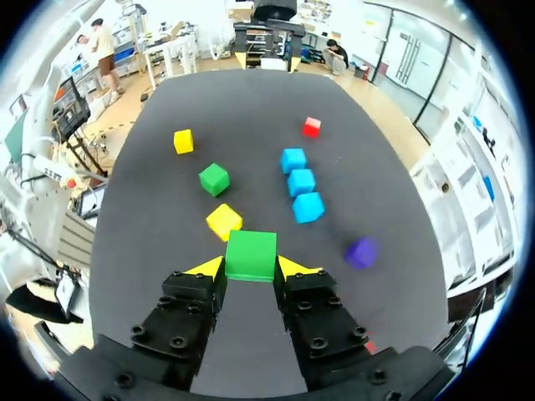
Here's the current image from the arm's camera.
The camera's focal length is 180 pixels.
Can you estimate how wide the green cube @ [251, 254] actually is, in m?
around 0.030 m
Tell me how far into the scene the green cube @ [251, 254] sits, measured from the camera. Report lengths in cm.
around 10.0 cm
